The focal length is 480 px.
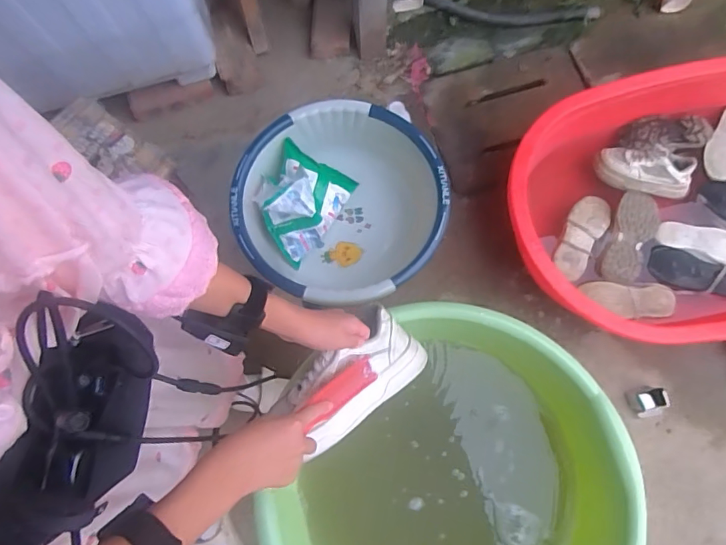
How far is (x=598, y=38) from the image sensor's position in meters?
1.56

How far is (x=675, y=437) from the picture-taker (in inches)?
49.51

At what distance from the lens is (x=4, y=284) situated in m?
0.30

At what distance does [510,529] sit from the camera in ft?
2.29

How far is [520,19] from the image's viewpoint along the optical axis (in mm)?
1530

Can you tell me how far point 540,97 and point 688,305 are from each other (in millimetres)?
730

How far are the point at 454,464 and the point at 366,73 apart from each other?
1187 millimetres

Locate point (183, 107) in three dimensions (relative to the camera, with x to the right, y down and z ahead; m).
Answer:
(-0.546, -0.501, 1.461)

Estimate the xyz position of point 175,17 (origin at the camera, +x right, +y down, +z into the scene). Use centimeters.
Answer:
(-44.4, -60.3, 114.0)

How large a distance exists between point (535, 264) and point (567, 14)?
921 mm

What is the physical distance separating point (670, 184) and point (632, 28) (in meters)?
0.60

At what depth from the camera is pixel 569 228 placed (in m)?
1.27

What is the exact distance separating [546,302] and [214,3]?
142.6cm

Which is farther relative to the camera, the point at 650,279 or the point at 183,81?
the point at 183,81

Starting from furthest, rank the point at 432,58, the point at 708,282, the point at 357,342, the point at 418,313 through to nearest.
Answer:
1. the point at 432,58
2. the point at 708,282
3. the point at 418,313
4. the point at 357,342

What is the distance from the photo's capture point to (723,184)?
4.222ft

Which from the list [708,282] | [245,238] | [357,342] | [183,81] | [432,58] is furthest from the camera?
[432,58]

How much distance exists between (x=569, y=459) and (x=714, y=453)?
844 mm

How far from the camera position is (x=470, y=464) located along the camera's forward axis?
72.0 centimetres

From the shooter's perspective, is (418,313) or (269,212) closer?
(418,313)

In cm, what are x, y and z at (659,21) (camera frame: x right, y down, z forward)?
(91.5, -77.5, 151.3)

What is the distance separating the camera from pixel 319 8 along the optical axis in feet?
4.88

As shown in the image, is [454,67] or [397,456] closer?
[397,456]
